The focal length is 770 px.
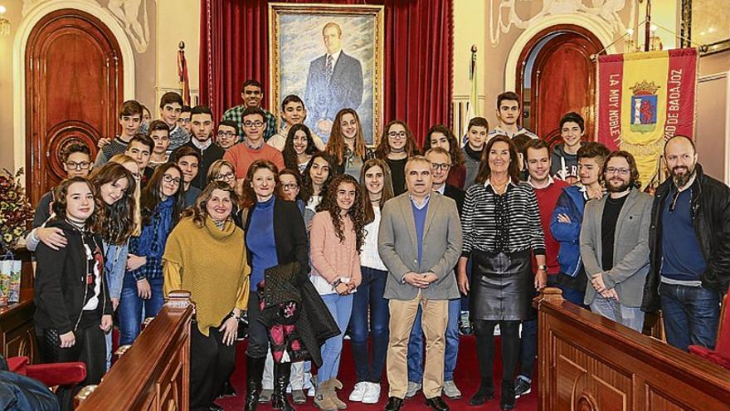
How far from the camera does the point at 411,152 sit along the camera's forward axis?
207 inches

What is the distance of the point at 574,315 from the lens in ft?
11.3

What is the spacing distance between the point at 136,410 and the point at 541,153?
10.8 ft

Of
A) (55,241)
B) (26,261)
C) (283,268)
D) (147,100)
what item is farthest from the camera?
(147,100)

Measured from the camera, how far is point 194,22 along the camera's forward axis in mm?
8688

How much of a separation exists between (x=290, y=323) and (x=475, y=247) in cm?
121

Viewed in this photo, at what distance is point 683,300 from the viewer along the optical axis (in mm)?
4125

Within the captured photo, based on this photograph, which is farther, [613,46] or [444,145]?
[613,46]

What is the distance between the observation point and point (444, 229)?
4.59m

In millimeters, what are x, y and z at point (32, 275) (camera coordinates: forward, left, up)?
(5266, 2260, -474)

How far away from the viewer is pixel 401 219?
4578 mm

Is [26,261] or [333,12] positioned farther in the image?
[333,12]

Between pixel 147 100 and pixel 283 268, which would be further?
pixel 147 100

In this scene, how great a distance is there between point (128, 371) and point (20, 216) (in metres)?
2.19

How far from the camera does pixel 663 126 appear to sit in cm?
693

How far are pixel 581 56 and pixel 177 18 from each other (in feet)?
14.9

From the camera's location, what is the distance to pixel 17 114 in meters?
7.86

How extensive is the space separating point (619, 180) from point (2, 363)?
10.7 feet

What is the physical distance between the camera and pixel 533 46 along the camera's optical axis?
8.83m

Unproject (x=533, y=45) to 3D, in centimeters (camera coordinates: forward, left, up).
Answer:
(881, -192, 182)

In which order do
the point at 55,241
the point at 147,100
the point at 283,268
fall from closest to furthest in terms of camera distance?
the point at 55,241, the point at 283,268, the point at 147,100

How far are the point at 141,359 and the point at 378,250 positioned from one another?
7.48 feet

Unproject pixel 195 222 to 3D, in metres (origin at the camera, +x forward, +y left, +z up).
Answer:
(4.29, 0.94, -0.10)
